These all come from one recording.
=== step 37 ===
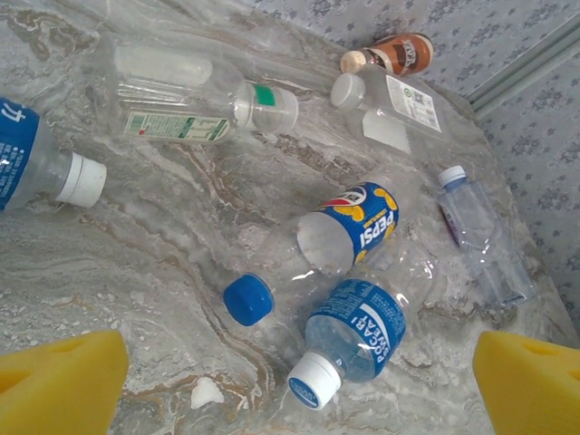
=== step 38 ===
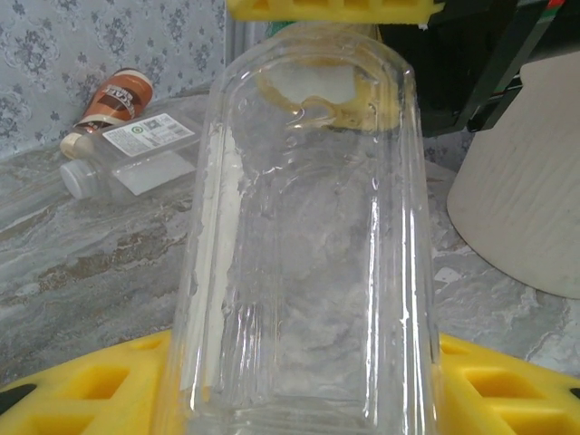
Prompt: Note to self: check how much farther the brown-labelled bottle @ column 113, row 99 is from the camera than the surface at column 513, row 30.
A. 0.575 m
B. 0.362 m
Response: B

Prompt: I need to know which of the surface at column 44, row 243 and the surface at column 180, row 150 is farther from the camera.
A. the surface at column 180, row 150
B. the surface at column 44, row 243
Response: A

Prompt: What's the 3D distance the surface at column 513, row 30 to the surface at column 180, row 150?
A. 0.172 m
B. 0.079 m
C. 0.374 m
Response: C

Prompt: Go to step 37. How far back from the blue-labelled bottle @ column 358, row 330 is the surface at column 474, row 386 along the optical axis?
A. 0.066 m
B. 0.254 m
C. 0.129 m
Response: C

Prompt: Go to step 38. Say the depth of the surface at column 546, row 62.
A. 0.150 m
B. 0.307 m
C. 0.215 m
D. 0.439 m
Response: B

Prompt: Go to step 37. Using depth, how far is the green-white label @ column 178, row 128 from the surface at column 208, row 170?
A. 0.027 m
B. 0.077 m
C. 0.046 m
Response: C

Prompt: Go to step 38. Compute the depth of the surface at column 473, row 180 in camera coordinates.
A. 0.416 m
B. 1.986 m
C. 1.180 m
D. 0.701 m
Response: A

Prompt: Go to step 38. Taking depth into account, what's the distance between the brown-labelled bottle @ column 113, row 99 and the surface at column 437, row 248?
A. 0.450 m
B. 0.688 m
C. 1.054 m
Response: A

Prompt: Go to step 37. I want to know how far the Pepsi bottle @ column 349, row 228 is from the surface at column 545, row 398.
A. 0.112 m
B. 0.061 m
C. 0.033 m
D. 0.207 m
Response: D

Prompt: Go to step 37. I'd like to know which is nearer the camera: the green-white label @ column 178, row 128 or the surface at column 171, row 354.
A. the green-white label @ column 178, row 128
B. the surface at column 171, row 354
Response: B

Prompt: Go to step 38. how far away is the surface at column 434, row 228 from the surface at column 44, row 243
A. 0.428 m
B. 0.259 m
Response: A

